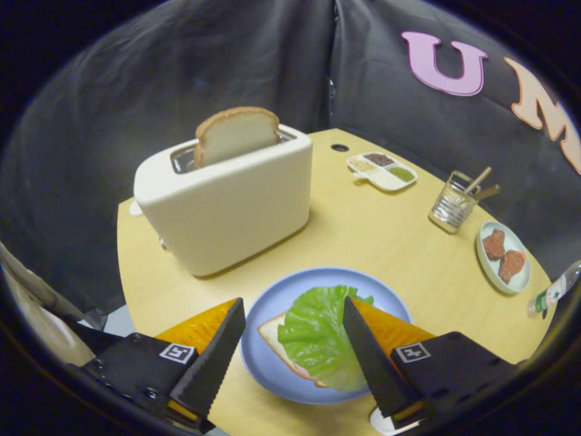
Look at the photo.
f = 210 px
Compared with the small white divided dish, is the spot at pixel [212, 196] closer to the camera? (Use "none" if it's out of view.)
yes

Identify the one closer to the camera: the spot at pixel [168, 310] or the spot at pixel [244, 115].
the spot at pixel [244, 115]

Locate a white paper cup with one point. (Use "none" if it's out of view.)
none

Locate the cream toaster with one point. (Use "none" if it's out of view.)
[224, 204]

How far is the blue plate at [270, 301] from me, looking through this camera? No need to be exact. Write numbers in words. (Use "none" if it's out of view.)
two hundred twenty-seven millimetres

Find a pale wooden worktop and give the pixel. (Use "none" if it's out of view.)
[371, 235]

